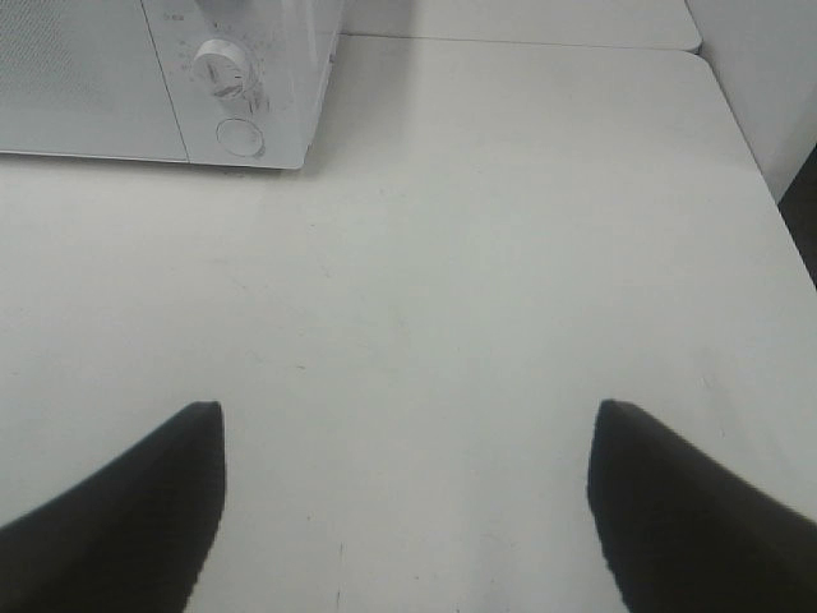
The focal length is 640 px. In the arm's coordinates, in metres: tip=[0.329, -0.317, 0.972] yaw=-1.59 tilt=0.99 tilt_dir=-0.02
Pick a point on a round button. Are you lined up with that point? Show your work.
Round button: at (239, 137)
Going straight down, the gripper lands: below the picture
Offset right in the picture ≈ -0.122 m
Offset up in the picture ≈ 0.339 m
Picture right, in the arm's axes = (cos(yaw), sin(yaw)) = (cos(-1.59), sin(-1.59)) = (-0.019, -1.000)
Picture up, in the arm's axes = (-sin(yaw), cos(yaw)) = (1.000, -0.019)
Move = offset right × picture right + offset up × picture up = -0.122 × (-0.019, -1.000) + 0.339 × (1.000, -0.019) = (0.341, 0.116) m
New position = tip + move = (0.329, -0.317) + (0.341, 0.116) = (0.670, -0.201) m
Distance to move = √(0.341² + 0.116²) = 0.360 m
Lined up (within 0.02 m)? 0.360 ≥ 0.02, so no
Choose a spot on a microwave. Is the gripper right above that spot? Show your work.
Microwave: at (194, 82)
Going straight down, the gripper lands: below the picture
Offset right in the picture ≈ -0.146 m
Offset up in the picture ≈ 0.343 m
Picture right, in the arm's axes = (cos(yaw), sin(yaw)) = (cos(-1.59), sin(-1.59)) = (-0.019, -1.000)
Picture up, in the arm's axes = (-sin(yaw), cos(yaw)) = (1.000, -0.019)
Move = offset right × picture right + offset up × picture up = -0.146 × (-0.019, -1.000) + 0.343 × (1.000, -0.019) = (0.346, 0.139) m
New position = tip + move = (0.329, -0.317) + (0.346, 0.139) = (0.675, -0.178) m
Distance to move = √(0.346² + 0.139²) = 0.373 m
Lined up (within 0.02 m)? 0.373 ≥ 0.02, so no
